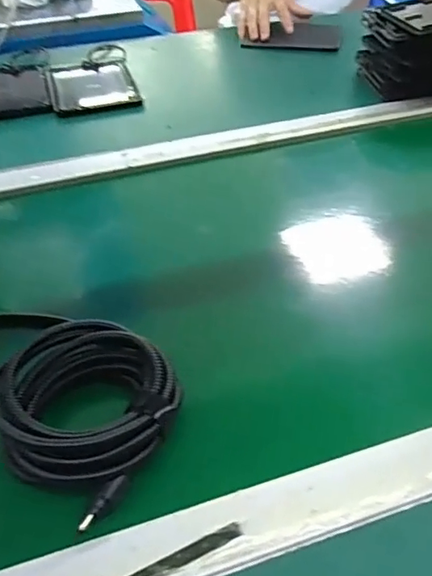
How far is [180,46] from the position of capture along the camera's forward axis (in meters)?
0.86

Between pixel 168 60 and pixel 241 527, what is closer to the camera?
pixel 241 527

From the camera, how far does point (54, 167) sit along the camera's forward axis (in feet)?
2.01

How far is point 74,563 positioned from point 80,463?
0.183ft

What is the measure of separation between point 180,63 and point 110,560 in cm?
71.7

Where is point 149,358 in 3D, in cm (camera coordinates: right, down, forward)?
(-4.6, 4.9, 37.5)

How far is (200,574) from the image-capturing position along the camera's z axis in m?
0.30

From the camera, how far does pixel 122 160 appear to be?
60.6cm

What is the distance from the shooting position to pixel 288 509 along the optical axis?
1.044 ft

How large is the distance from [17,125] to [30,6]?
0.36 meters

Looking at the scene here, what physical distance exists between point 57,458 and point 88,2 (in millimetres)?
897

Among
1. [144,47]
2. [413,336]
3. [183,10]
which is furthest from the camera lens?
[183,10]

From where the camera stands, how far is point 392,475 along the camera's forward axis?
0.33m

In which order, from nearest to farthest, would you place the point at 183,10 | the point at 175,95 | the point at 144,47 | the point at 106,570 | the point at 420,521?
the point at 106,570, the point at 420,521, the point at 175,95, the point at 144,47, the point at 183,10

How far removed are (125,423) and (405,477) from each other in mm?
177

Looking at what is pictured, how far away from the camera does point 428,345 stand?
40.36 inches

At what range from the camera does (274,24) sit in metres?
0.87

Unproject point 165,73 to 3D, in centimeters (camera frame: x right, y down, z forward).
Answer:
(-7.4, -31.7, 79.2)

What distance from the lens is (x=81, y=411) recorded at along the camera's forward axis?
0.42m

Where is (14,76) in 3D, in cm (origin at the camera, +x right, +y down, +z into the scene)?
(-28.4, -29.8, 75.9)

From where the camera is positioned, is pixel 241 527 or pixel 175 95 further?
pixel 175 95

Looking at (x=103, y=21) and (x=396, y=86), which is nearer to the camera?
(x=396, y=86)

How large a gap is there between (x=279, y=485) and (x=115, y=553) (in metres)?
0.10
